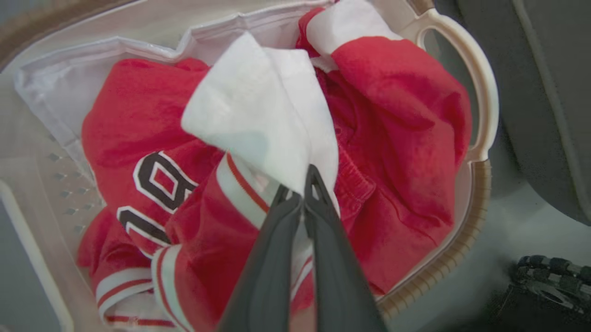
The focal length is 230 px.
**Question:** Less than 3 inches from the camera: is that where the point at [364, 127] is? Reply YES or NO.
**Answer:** NO.

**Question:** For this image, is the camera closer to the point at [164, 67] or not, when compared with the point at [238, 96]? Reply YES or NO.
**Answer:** NO.

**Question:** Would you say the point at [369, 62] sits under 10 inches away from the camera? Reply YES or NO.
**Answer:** YES.

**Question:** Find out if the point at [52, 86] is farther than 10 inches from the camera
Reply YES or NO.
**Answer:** NO.

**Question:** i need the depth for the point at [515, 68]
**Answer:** 10.6 inches.

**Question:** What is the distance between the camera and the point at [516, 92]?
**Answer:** 11.0 inches.

